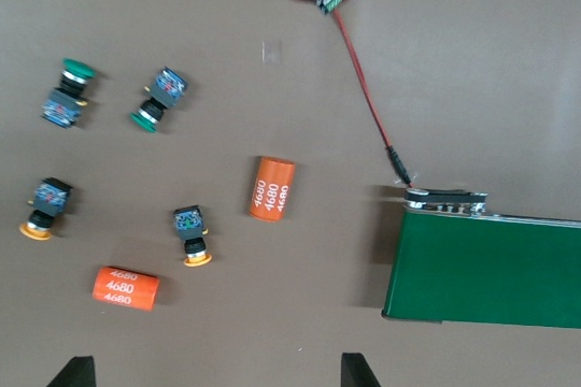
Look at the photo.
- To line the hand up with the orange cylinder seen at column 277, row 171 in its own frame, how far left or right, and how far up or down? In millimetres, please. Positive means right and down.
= +47, -73
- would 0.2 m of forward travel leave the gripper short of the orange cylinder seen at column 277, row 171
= Yep
